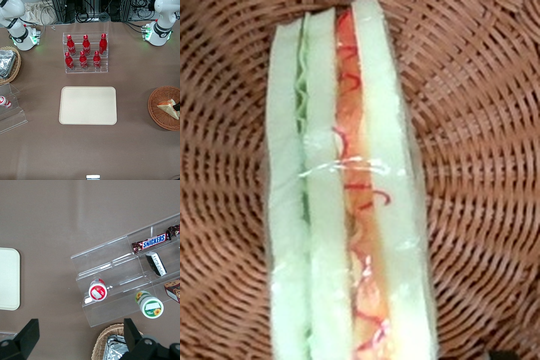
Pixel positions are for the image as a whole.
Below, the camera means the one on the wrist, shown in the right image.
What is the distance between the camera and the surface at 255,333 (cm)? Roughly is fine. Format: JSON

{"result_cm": 33}

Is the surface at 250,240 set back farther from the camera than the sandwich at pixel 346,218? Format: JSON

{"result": true}

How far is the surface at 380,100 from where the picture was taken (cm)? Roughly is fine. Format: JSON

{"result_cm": 24}

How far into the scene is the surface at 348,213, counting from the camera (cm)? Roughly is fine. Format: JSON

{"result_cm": 22}

